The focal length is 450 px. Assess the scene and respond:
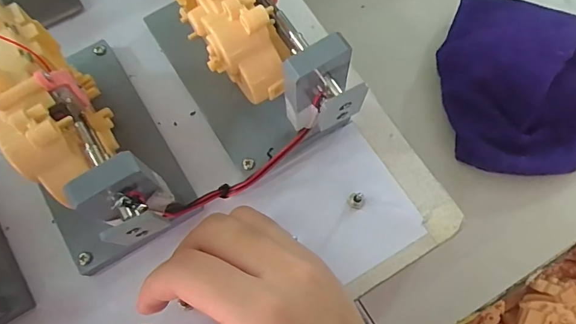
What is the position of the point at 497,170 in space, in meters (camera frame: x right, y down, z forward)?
(0.144, 0.006, 0.306)

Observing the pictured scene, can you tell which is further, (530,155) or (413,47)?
(413,47)

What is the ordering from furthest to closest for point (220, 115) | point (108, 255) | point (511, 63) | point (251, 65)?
point (511, 63)
point (220, 115)
point (108, 255)
point (251, 65)

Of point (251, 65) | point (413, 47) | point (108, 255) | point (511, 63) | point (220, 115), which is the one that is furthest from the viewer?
point (413, 47)

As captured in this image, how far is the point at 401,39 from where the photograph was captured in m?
0.353

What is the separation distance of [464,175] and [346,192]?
0.120 metres

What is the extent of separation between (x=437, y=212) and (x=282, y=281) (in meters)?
0.108

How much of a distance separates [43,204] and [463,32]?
29.2 cm

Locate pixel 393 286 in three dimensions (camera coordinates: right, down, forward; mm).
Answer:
(71, 84, 297)

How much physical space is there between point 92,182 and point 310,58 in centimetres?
9.5

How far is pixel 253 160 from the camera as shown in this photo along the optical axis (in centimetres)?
24.2

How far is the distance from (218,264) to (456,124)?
0.686 ft

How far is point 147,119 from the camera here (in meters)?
0.256

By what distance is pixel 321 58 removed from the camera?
0.178 metres

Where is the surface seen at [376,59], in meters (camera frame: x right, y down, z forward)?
(0.067, -0.077, 0.339)

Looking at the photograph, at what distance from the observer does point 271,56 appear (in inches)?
7.86

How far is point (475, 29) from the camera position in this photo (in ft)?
1.039

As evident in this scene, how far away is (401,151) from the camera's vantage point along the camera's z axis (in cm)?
25.3

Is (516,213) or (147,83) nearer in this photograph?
(147,83)

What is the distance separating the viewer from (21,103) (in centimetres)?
17.5

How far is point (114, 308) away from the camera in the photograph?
0.230 metres

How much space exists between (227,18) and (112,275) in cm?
14.3

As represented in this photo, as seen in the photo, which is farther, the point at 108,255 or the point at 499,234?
the point at 499,234
